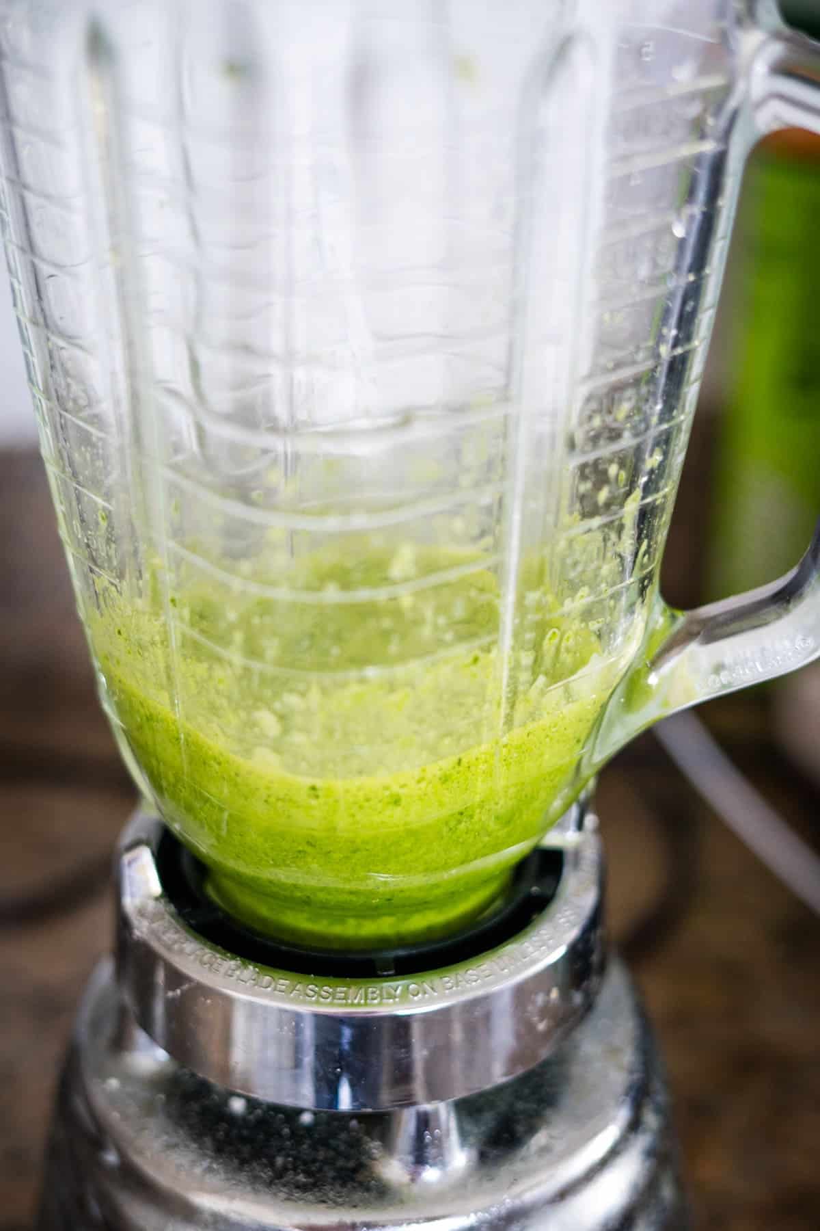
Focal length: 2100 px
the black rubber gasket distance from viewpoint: 43 cm.
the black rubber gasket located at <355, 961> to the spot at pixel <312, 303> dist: 14 cm.
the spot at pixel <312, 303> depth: 36 cm.
